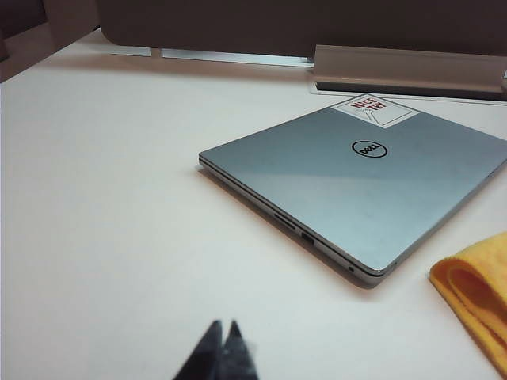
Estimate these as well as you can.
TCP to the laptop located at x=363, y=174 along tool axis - 10 in
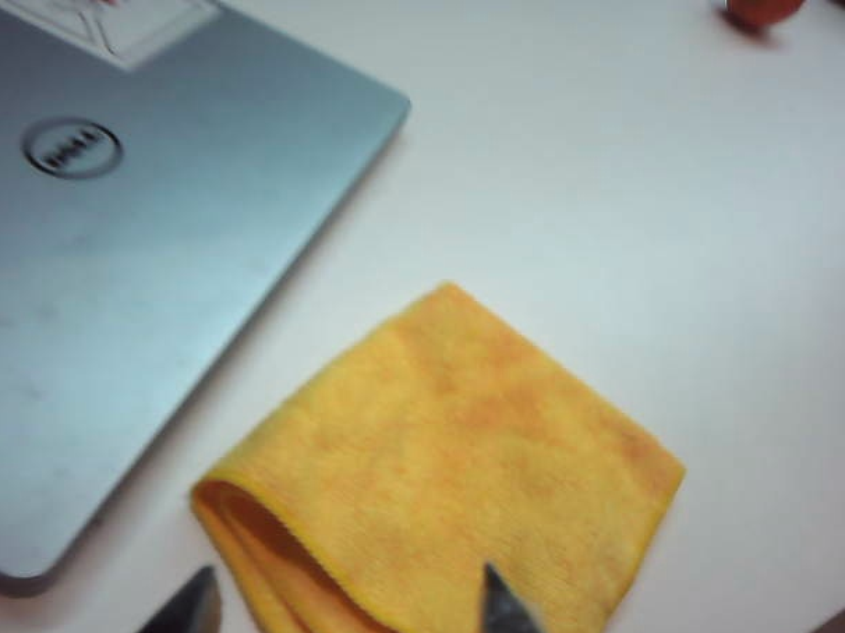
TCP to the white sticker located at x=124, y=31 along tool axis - 13 in
